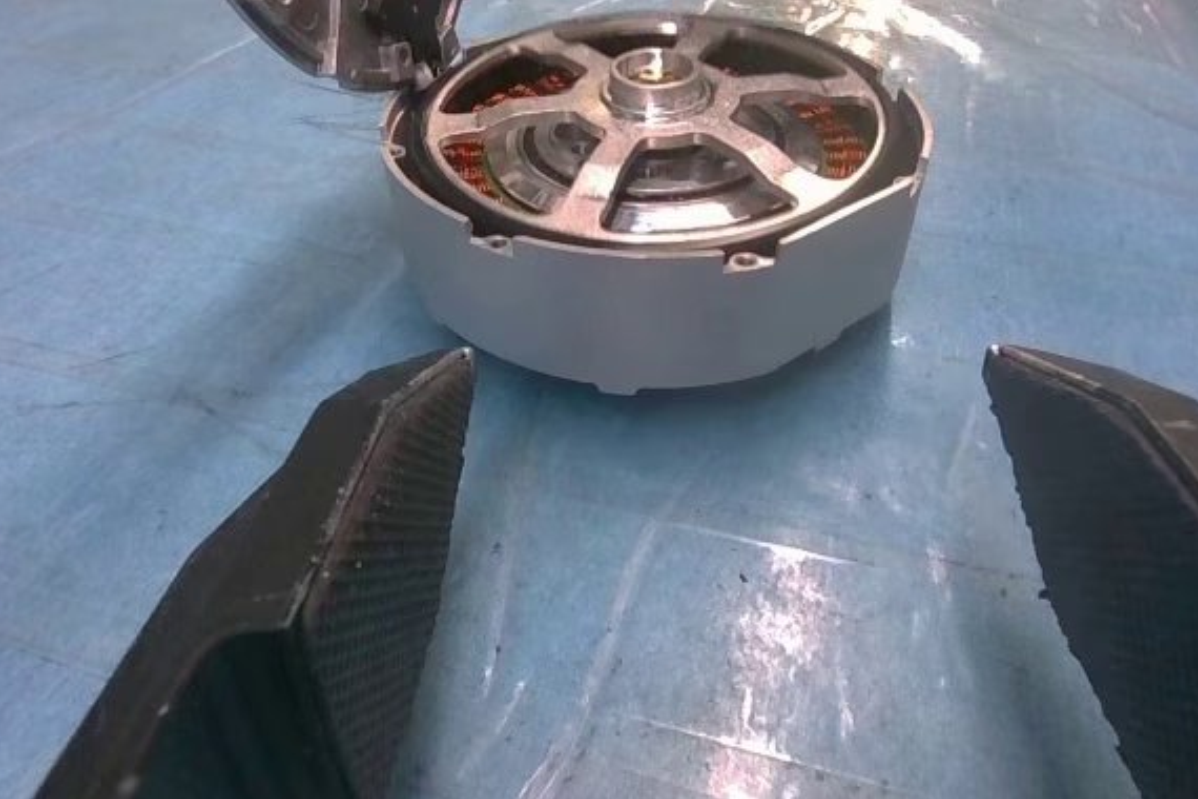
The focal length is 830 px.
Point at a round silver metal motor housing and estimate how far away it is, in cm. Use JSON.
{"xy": [650, 202], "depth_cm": 12.5}
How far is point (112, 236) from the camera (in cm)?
17.3
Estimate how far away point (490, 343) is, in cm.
13.0
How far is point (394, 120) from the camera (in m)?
0.145
